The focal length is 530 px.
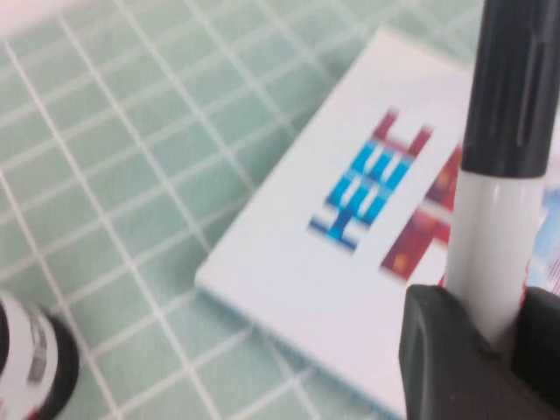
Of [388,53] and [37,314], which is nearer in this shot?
[37,314]

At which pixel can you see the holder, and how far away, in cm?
(31, 367), 28.3 cm

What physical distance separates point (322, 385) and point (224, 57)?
28.8 centimetres

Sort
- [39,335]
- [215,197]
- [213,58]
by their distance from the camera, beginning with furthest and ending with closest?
[213,58] → [215,197] → [39,335]

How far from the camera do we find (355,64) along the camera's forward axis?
0.418m

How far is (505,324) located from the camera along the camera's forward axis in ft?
0.344

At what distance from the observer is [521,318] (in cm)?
10.9

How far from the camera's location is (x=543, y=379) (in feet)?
0.333

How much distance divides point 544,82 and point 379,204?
10.78 inches

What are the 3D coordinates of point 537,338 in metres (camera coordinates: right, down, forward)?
(0.049, 0.024, 0.104)

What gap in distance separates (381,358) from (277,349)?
6.7 cm

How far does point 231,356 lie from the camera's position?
0.344m

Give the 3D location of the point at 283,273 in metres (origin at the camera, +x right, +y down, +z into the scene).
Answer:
(0.001, 0.038, 0.343)

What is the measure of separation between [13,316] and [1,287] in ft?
0.386

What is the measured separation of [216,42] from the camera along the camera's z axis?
1.554 ft

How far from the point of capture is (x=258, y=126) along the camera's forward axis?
0.430m

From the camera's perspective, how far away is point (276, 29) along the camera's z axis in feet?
1.563

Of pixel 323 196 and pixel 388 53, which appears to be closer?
pixel 323 196
